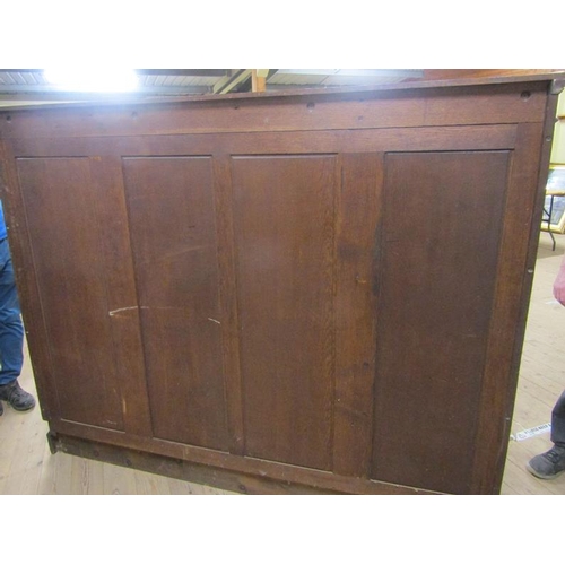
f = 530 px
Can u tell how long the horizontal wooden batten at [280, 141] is around 1.4 meters
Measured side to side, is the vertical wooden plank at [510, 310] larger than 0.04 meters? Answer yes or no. yes
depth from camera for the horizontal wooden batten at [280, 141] around 1.5 meters
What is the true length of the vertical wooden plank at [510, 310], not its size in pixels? around 1.0 meters
